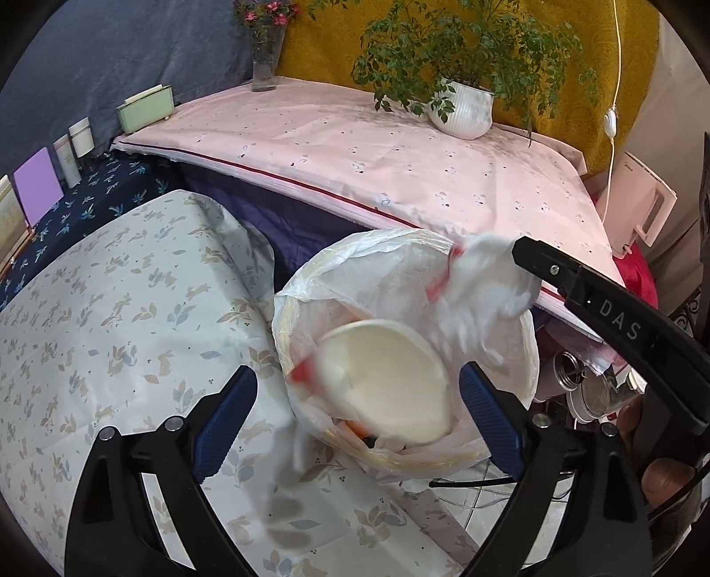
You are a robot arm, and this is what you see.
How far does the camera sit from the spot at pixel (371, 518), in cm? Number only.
14.0
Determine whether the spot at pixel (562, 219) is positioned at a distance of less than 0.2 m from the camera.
No
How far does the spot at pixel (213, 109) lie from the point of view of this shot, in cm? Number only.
61.8
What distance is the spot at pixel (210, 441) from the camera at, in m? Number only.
0.067
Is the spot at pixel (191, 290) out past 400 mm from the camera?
No
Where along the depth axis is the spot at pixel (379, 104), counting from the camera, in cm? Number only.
50.4
